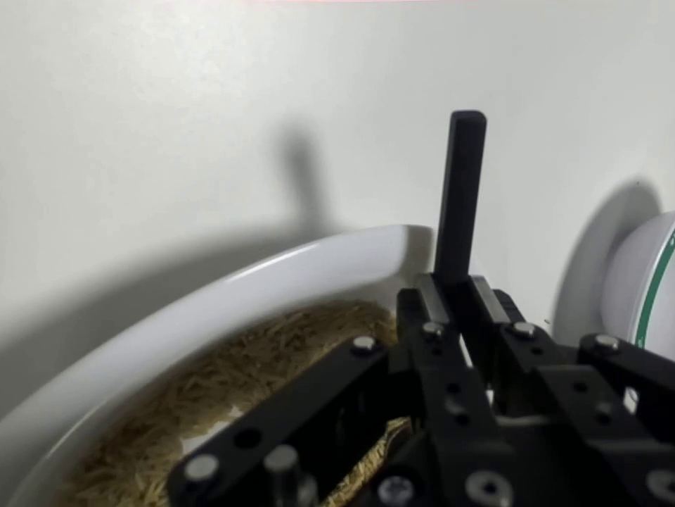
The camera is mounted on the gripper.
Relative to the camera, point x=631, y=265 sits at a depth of 31.9 centimeters.
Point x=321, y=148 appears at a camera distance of 18.8 centimeters.
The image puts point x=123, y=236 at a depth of 15.5 centimeters.
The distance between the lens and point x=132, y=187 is 15.3 centimeters.
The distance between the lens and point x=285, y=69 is 17.2 centimeters.
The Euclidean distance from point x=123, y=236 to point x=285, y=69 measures 7.5 centimeters.
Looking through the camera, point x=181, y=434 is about 16.3 centimeters away.
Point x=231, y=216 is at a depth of 17.4 centimeters.
